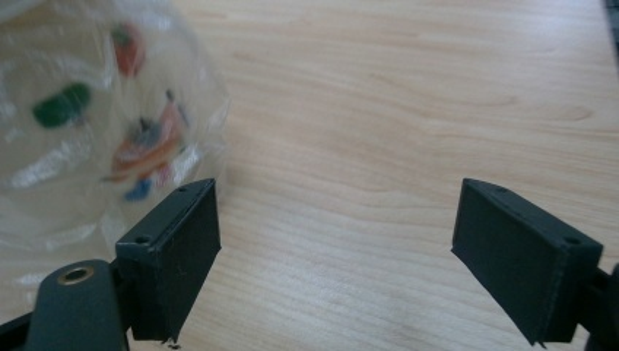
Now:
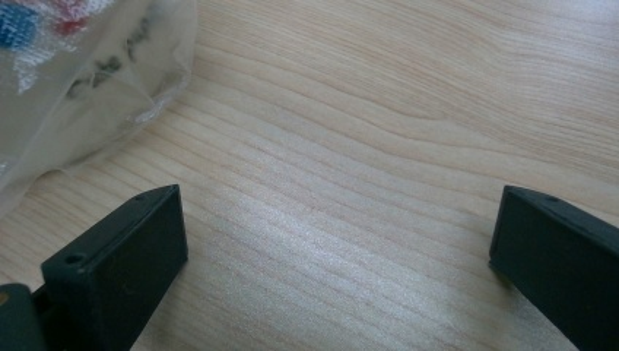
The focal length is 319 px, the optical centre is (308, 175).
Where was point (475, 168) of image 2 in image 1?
[416, 221]
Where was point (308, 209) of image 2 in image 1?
[313, 264]
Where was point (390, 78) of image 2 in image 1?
[355, 165]
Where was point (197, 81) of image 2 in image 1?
[228, 186]
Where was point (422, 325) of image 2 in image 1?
[392, 328]
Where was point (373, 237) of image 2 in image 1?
[355, 276]
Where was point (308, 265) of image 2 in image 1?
[317, 300]
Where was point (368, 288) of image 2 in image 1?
[356, 310]
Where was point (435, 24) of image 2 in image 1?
[381, 121]
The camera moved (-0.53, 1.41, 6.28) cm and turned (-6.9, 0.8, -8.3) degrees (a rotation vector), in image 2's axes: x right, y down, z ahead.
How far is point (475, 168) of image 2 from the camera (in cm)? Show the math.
In image 1: (416, 221)
Lens distortion: small
Without the rotation = (416, 221) rotated by (6.9, -0.8, 8.3) degrees = (405, 197)
Disparity in x = 405 − 475 = -70 px
Pixels from centre = 405 − 308 = 97 px
Depth = (focal length × move right − pixels from centre × move ahead) ÷ disparity = (319 × (-0.53) − 97 × 6.28) ÷ (-70) = (-169.07 − 609.16) ÷ (-70) = -778.23 ÷ (-70) = 11.1 cm
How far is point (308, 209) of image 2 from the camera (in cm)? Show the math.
In image 1: (313, 264)
Lens distortion: small
Without the rotation = (313, 264) rotated by (6.9, -0.8, 8.3) degrees = (299, 223)
Disparity in y = 223 − 209 = 14 px
Pixels from centre = 223 − 175 = 48 px
Depth = (focal length × move down − pixels from centre × move ahead) ÷ disparity = (319 × 1.41 − 48 × 6.28) ÷ 14 = (449.79 − 301.44) ÷ 14 = 148.35 ÷ 14 = 10.6 cm
